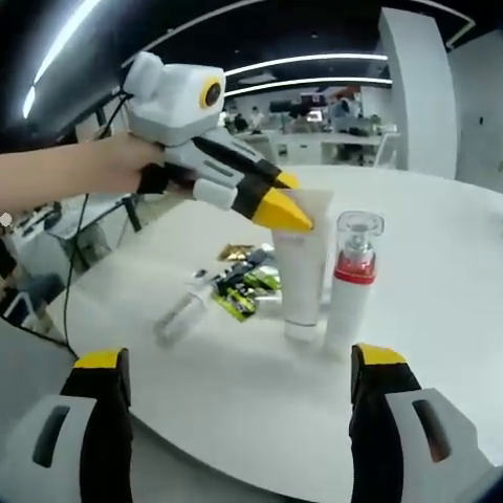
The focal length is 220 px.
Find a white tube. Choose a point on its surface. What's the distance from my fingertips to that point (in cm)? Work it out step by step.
Where the fingertips would meet: pixel (257, 343), depth ≈ 12.8 cm
White tube: pixel (300, 252), depth ≈ 19.5 cm
Ahead = object depth − fingertip depth = 19.5 − 12.8 = 6.7 cm
Right of the fingertips ≈ 4.4 cm
Down from the fingertips ≈ -5.6 cm
Distance = √(ahead² + right² + down²) = √(6.7² + 4.4² + (-5.6)²) = 9.8 cm
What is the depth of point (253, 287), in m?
0.36
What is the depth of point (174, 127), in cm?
14.2
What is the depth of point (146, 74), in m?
0.11
